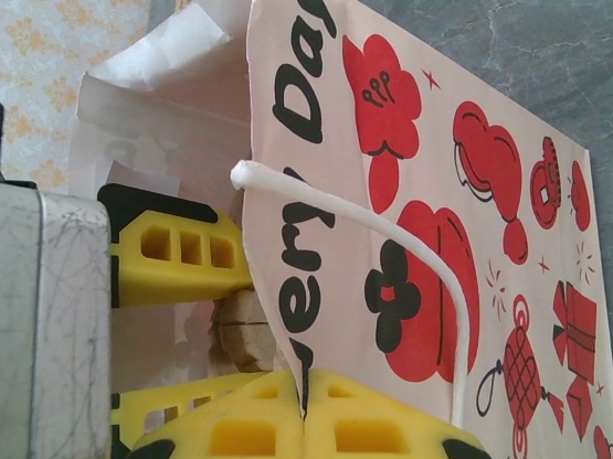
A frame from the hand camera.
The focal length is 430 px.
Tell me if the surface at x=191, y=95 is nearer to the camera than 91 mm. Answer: No
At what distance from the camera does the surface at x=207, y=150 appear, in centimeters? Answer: 16.4 cm, roughly.
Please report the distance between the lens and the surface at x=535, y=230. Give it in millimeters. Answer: It's 194 mm away.
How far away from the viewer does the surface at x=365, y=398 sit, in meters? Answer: It's about 0.075 m away.
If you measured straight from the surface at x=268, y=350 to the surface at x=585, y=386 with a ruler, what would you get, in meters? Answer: Around 0.179 m, point to point.
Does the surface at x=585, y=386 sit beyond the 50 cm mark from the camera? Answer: No
